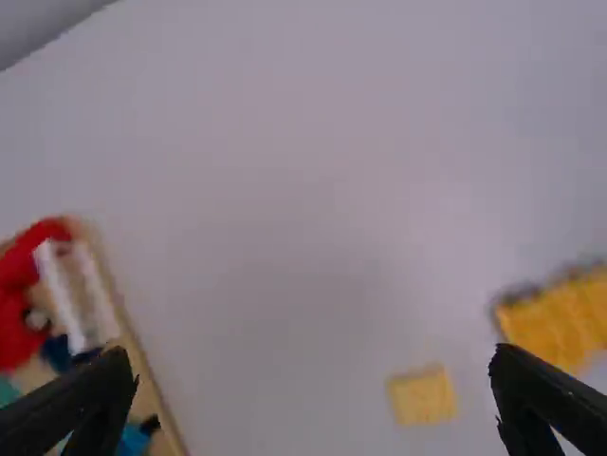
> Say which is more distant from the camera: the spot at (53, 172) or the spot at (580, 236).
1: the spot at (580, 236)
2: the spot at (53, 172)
2: the spot at (53, 172)
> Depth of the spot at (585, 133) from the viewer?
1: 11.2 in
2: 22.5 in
1: 11.2 in
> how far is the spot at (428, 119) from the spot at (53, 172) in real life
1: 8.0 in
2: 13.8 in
2: 13.8 in
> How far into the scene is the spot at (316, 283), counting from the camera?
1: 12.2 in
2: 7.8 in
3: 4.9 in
1: 12.2 in
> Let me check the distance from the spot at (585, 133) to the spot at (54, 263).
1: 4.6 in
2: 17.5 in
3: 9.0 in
2: 17.5 in
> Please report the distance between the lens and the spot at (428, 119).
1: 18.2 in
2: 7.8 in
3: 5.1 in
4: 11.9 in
4: 11.9 in
